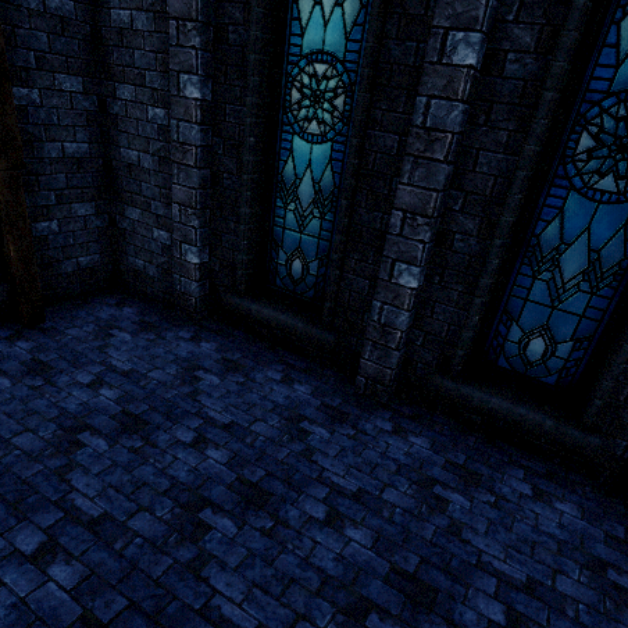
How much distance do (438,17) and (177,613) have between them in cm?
488

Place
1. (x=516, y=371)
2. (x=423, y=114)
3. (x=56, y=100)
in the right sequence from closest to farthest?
(x=423, y=114) → (x=516, y=371) → (x=56, y=100)

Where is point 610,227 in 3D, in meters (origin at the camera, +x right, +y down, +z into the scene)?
(2.66, -0.75, 4.03)

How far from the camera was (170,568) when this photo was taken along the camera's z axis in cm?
299

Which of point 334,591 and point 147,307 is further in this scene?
point 147,307

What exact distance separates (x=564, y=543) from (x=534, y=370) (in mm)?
1754

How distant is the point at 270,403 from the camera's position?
16.2ft

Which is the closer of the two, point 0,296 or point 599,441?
point 599,441

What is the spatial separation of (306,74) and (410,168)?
5.86ft

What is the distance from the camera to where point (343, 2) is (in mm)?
4734

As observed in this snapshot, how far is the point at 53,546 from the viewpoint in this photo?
3036mm

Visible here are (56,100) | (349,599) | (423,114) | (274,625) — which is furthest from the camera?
(56,100)

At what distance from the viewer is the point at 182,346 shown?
5.83m

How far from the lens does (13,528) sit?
3.13 m

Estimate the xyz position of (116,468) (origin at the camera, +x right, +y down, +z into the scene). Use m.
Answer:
(-1.71, 1.36, 3.77)

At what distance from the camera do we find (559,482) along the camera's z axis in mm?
4328

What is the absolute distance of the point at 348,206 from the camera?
16.2 feet

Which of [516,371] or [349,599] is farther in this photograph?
[516,371]

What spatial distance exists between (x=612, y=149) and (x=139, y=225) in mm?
5709

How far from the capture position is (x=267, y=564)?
10.2ft

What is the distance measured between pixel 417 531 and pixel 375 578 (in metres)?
0.62

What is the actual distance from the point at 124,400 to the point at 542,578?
4198mm

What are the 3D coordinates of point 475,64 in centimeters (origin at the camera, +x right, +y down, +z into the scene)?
(134, -203, 387)
